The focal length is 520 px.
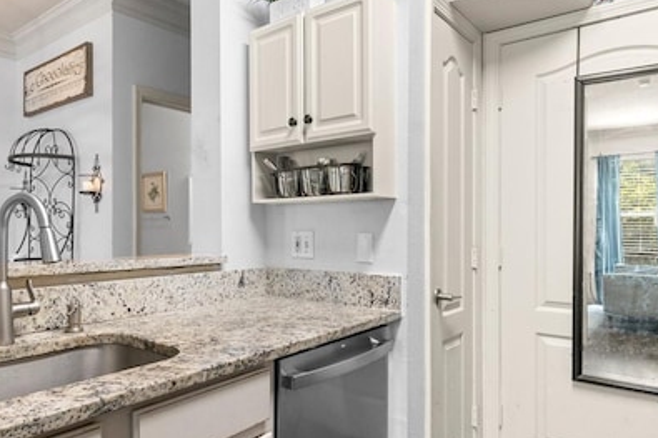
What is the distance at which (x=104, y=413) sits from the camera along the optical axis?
35.6 inches

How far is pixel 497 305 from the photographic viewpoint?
246cm

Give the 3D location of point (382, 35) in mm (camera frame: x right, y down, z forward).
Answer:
(173, -623, 1828)

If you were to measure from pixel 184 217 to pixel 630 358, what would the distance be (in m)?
2.80

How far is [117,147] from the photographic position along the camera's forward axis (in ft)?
10.9

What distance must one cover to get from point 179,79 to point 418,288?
2.71m

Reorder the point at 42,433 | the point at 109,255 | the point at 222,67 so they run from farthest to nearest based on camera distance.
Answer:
the point at 109,255
the point at 222,67
the point at 42,433

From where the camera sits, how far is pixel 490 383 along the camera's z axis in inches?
96.4

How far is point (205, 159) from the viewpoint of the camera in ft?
6.80

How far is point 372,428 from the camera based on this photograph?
5.73 ft

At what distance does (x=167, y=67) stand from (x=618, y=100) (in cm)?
283

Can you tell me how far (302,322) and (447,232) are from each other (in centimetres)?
77

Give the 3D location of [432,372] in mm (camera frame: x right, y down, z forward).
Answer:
(382, 582, 1991)

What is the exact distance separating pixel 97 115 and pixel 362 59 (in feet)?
7.72

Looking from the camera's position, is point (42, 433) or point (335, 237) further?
point (335, 237)

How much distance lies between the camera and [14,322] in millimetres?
1340

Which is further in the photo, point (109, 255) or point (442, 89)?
point (109, 255)

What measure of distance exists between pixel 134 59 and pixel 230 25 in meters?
1.70

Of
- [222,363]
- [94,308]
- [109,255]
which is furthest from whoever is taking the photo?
[109,255]

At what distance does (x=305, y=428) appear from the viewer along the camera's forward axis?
1.45 m

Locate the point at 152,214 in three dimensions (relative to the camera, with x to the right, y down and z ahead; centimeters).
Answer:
(-126, -3, 356)

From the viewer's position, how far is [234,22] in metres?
2.11

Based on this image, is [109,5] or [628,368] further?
[109,5]
